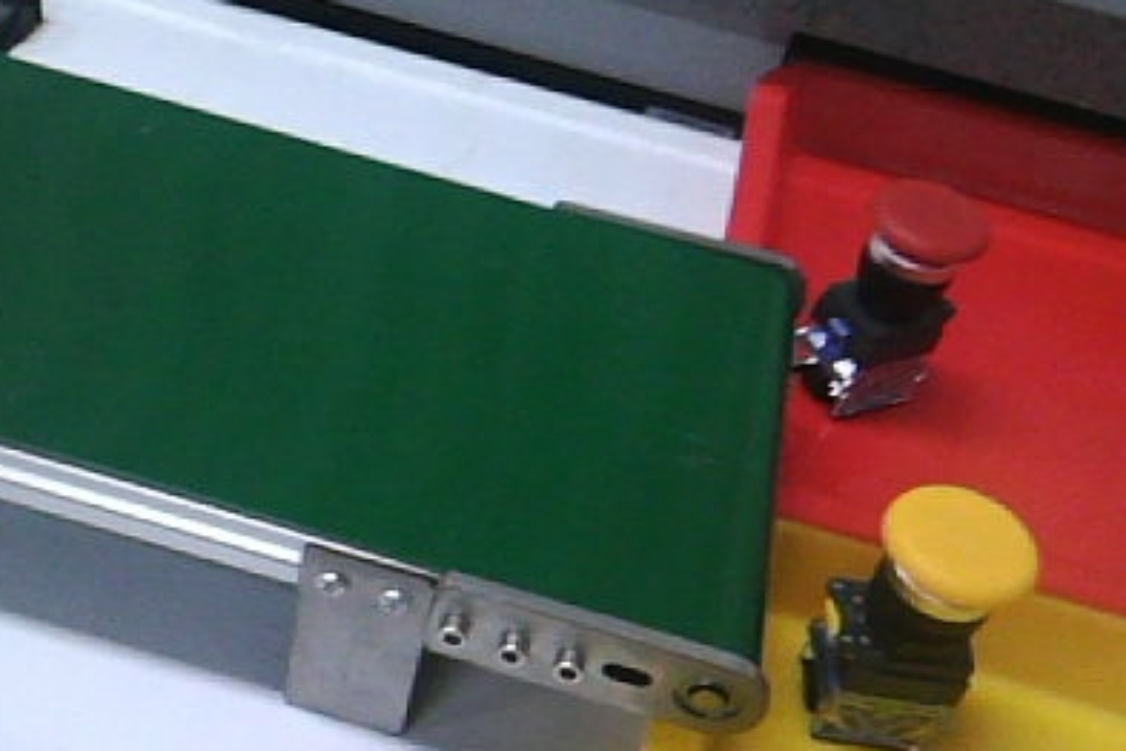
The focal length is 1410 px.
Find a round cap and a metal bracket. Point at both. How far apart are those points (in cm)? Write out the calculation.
Round cap: pixel (961, 551), depth ~ 34.5 cm
Metal bracket: pixel (362, 609), depth ~ 34.3 cm
Offset in the image plane ~ 14.6 cm
Depth offset = 34.5 - 34.3 = 0.2 cm
Total distance = sqrt(offset in the image plane**2 + depth offset**2) = sqrt(14.6**2 + 0.2**2) = 14.6 cm
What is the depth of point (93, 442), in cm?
34.3
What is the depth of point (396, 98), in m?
0.584
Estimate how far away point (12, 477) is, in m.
0.343
